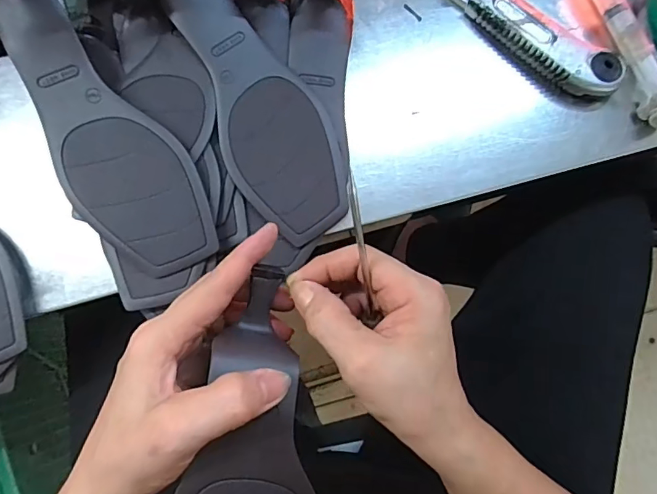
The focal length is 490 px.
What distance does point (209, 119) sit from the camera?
1.130ft

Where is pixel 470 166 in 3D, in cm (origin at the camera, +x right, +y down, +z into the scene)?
(10.7, -6.0, 35.9)

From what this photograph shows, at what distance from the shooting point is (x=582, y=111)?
1.207 ft

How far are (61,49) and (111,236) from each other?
0.410 ft

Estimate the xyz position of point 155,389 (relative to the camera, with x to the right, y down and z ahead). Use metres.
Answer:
(-0.082, 0.068, 0.237)

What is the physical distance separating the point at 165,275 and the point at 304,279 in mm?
110

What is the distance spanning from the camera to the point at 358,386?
24.8 centimetres

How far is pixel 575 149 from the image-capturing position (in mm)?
357

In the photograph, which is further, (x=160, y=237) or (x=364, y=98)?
(x=364, y=98)

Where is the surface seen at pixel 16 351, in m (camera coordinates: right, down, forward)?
(-0.207, 0.069, 0.334)

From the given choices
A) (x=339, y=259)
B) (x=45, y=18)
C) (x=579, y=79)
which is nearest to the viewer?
(x=339, y=259)

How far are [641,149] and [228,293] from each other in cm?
32.4

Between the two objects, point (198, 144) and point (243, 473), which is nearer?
point (243, 473)

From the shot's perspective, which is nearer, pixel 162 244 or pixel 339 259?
pixel 339 259

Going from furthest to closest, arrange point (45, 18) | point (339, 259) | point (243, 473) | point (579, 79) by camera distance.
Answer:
point (579, 79) → point (45, 18) → point (339, 259) → point (243, 473)

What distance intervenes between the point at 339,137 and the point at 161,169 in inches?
4.98

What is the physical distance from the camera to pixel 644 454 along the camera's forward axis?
1.133m

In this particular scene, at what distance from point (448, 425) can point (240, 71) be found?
0.271m

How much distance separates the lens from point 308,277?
276mm

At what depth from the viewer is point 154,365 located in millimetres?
243

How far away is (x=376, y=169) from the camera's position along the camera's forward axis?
358mm

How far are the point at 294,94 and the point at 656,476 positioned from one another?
128.2 cm

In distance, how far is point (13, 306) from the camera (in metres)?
0.336
